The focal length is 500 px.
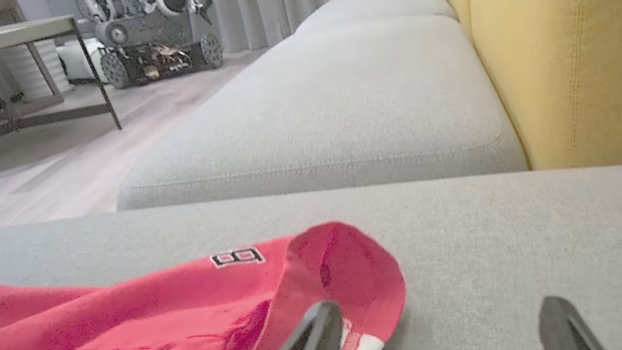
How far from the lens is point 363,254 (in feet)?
0.814

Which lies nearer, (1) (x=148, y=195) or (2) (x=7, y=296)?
(2) (x=7, y=296)

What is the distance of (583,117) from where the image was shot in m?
0.528

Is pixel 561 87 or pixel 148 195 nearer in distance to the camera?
pixel 561 87

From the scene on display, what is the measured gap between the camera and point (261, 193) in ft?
2.226

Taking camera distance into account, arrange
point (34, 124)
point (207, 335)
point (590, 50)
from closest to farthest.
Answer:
point (207, 335)
point (590, 50)
point (34, 124)

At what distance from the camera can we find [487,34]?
1.039m

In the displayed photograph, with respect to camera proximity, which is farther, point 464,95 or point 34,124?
point 34,124

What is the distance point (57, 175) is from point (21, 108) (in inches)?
55.19

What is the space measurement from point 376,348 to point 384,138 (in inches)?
18.06

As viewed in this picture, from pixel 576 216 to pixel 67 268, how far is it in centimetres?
38.7

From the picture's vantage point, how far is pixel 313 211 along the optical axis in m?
0.428

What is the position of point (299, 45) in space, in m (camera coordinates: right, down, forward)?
(-0.019, -0.304, 1.310)

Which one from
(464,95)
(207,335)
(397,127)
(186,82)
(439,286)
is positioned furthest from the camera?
(186,82)

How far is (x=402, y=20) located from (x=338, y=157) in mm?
945

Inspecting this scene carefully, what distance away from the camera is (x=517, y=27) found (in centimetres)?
70.2

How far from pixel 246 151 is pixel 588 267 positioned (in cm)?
51.5

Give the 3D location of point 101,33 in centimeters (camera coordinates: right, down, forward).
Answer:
(-119.6, -80.3, 348.3)

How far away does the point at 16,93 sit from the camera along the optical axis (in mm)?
3318

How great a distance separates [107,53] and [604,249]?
3.553 meters

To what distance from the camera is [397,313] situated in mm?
238

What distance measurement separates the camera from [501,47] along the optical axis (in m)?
0.845

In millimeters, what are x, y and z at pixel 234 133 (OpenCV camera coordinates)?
(-102, -53, 760)
